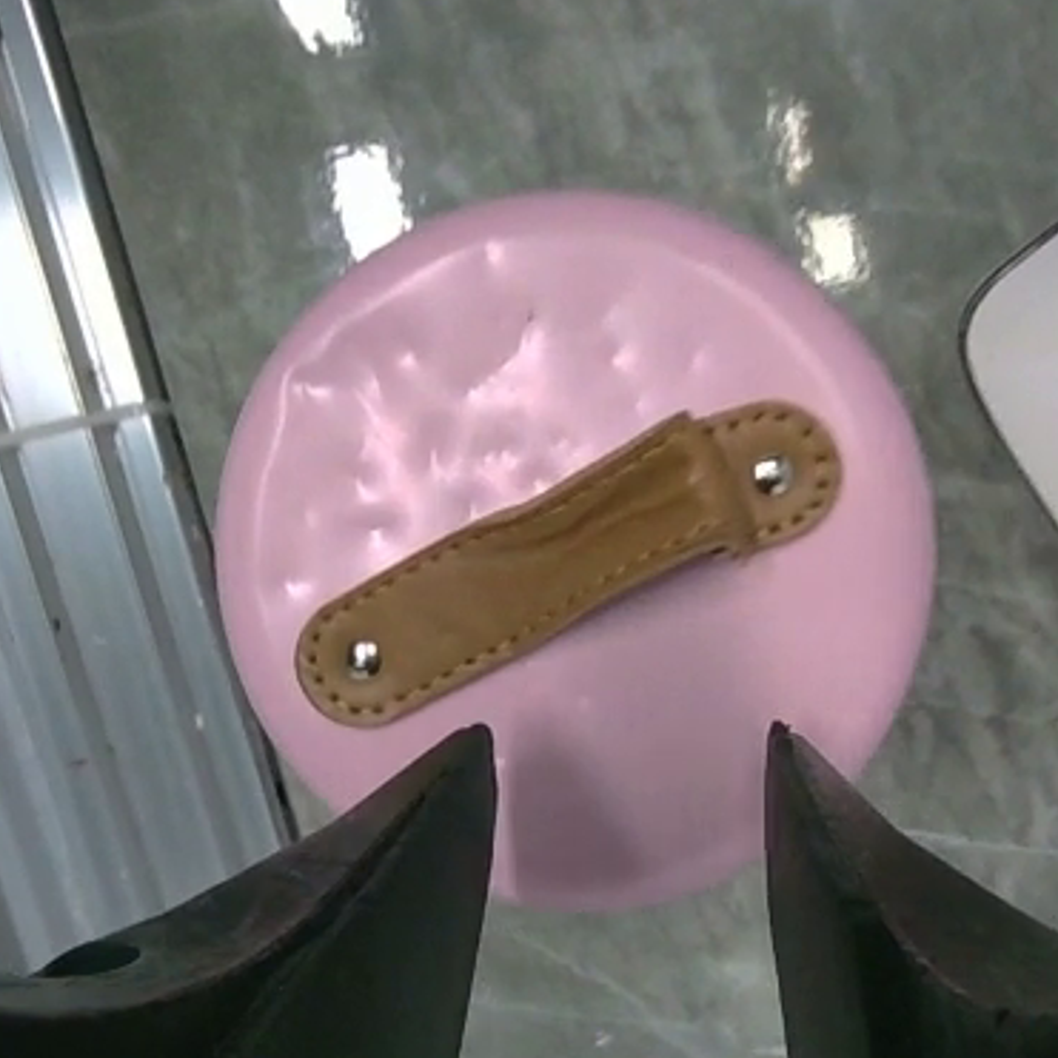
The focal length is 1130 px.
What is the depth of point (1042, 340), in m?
0.286
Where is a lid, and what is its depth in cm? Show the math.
Position in the image: (531, 335)
Edges: (262, 371), (891, 712)
Size in the image = √((891 - 262)² + (712 - 371)²) = 715 px
True size ≈ 10.3 cm
Distance from the camera = focal length · true size / size in the image = 1130 · 10.3 / 715 = 16.3 cm
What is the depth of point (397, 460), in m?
0.159
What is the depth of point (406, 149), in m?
0.305
